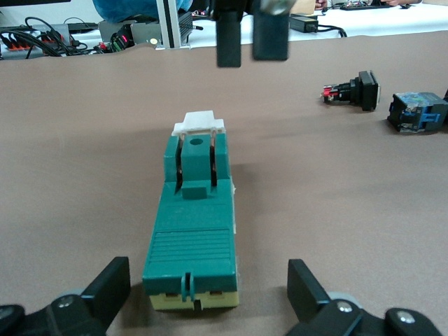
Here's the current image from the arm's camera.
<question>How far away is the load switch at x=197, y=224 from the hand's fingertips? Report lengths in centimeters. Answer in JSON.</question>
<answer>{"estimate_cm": 4.0}</answer>
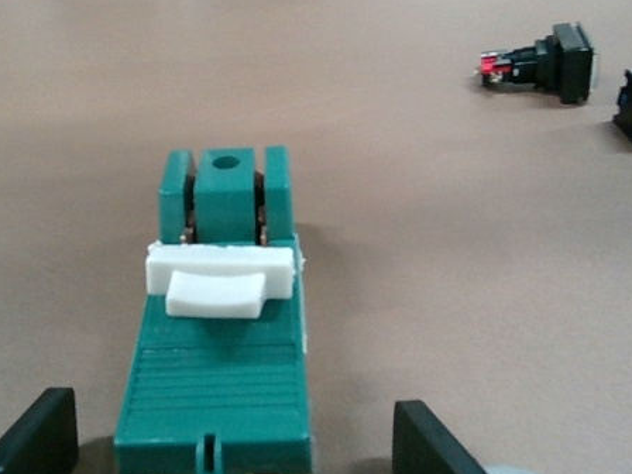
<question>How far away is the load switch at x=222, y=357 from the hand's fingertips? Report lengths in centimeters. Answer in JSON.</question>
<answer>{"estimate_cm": 4.2}</answer>
